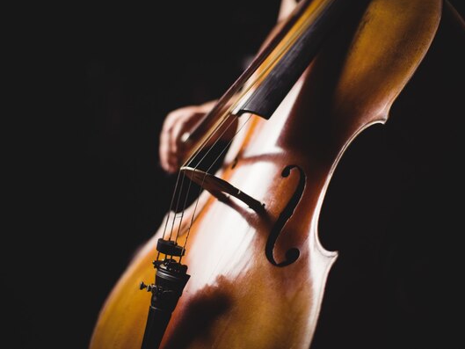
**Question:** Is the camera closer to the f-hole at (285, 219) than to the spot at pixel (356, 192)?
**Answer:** yep

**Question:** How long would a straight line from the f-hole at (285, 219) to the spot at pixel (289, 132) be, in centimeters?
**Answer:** Straight line: 15.1 cm.

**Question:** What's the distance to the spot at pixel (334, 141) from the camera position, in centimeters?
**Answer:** The camera is 50.8 cm from the spot at pixel (334, 141).

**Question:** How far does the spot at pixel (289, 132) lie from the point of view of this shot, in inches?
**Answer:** It's roughly 21.7 in from the lens.

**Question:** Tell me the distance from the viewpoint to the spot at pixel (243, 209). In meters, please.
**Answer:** Roughly 0.497 m.

